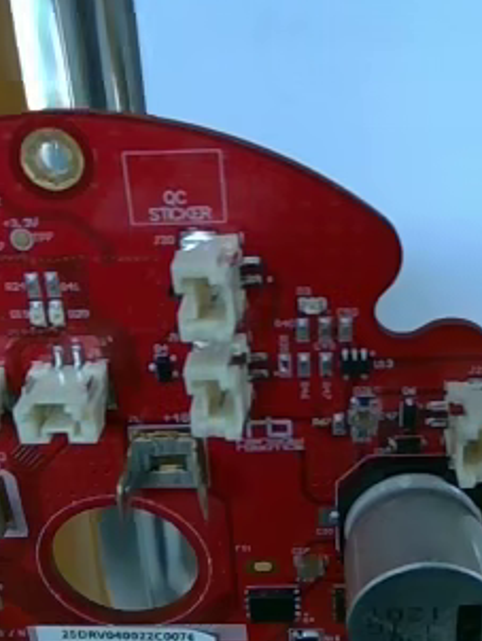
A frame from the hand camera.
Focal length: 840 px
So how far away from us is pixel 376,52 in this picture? 9.4in.
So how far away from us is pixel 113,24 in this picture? 8.8in.
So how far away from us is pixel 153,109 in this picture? 9.2in.
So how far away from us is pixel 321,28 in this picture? 9.2in.
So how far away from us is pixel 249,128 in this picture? 9.3in.
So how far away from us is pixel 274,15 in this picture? 9.2in.
